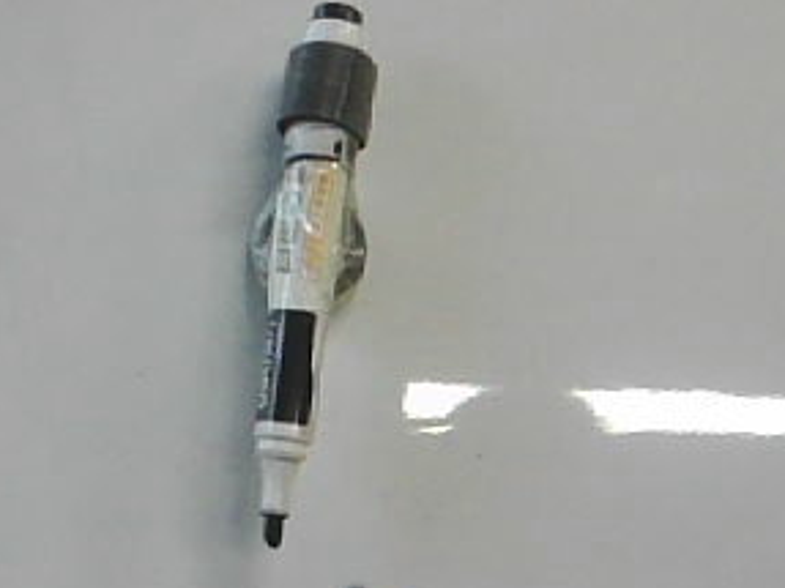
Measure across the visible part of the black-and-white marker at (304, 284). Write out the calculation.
Real size ≈ 12.9 cm
Edge pixels: (288, 516), (325, 6)
Apparent size = sqrt((325 - 288)^2 + (516 - 6)^2) = 511 px
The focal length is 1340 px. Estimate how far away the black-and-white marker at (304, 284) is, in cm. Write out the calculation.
Distance from the camera = focal length * real size / apparent size = 1340 * 12.9 / 511 = 33.8 cm
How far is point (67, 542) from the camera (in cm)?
35.4
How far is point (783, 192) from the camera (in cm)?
36.1
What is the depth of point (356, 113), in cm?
33.8
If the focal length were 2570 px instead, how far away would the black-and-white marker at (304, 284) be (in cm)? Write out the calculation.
Distance from the camera = focal length * real size / apparent size = 2570 * 12.9 / 511 = 64.9 cm
